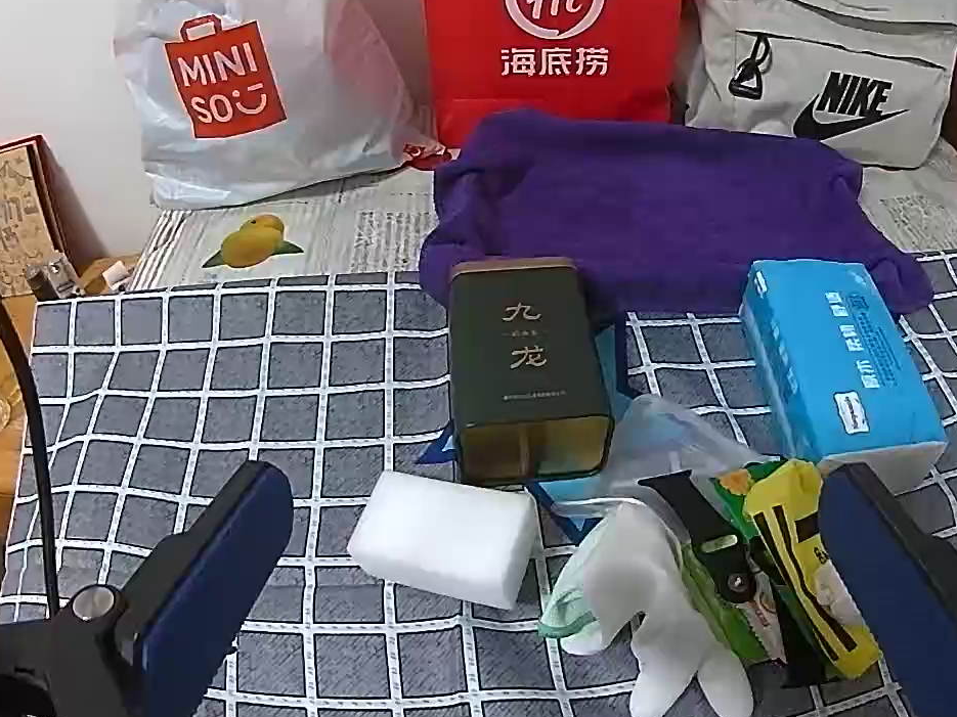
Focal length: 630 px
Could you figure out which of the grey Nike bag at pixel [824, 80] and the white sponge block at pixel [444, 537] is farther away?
The grey Nike bag

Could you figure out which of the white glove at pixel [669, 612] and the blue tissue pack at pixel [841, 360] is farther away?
The blue tissue pack

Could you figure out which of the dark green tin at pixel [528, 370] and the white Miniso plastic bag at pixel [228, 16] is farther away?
The white Miniso plastic bag

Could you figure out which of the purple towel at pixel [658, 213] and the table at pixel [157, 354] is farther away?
The purple towel

